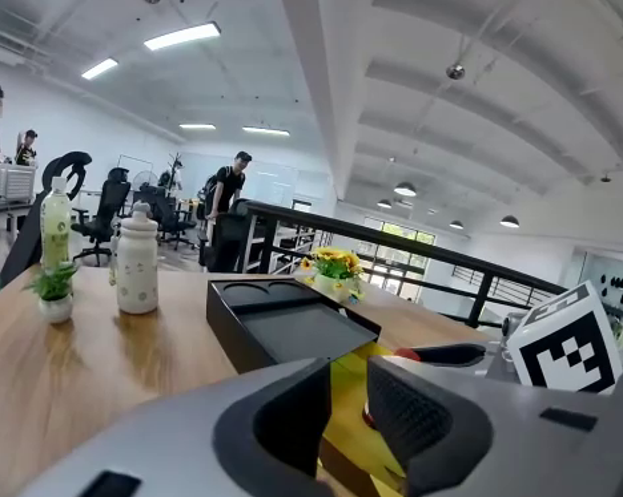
Query: What's nearer the camera in this picture, pixel 314,348 or pixel 530,245? Tell me briefly.
Result: Pixel 314,348 is in front.
Query: What's nearer the camera in this picture, pixel 344,269 or pixel 333,137? Tell me briefly.
Result: Pixel 344,269 is in front.
Query: What's nearer the camera in this picture, pixel 401,149 or pixel 289,306? Tell me briefly.
Result: Pixel 289,306 is in front.
